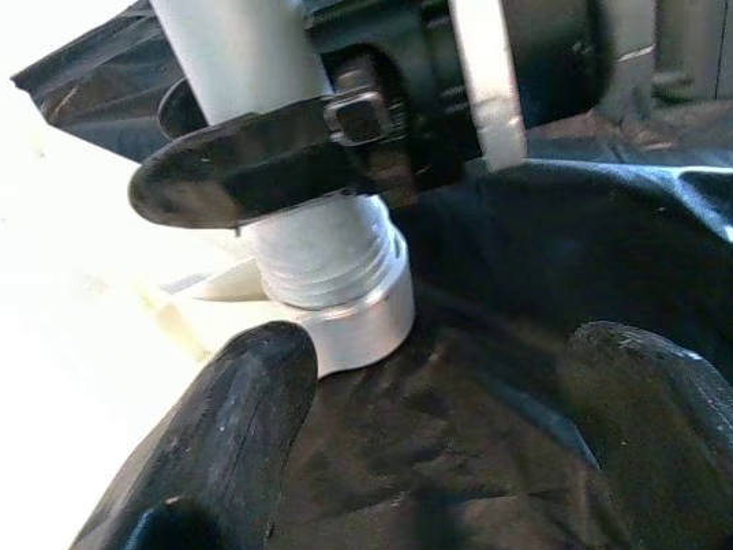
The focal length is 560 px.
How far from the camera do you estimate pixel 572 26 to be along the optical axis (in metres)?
0.111

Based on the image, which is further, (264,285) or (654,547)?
(264,285)

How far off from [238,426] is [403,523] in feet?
0.379

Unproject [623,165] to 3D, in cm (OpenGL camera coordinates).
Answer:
(10.7, 4.6, -22.9)

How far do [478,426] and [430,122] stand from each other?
4.08 inches

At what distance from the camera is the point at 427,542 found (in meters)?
0.159

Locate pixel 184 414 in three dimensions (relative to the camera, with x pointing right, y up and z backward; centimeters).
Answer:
(-2.2, -1.7, -6.7)

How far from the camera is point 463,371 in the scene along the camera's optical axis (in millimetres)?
197

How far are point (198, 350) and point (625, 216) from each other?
0.557 feet

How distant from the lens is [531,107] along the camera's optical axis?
0.123 metres

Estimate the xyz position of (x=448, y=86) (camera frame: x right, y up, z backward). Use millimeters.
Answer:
(17, 39, -118)

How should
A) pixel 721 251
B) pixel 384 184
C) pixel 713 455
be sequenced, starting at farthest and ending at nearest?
pixel 721 251, pixel 384 184, pixel 713 455

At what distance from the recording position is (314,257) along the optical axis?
179mm

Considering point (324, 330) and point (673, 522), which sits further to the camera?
point (324, 330)

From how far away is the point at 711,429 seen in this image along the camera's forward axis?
61mm

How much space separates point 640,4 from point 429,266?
5.49 inches

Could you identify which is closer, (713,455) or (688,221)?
(713,455)

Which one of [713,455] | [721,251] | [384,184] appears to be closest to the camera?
[713,455]

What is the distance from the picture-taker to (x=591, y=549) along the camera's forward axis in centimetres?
14.6

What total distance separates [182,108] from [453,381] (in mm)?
124

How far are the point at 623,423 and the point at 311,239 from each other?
112 mm

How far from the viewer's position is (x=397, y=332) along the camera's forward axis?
0.207 meters

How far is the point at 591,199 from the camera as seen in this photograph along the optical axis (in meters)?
0.223
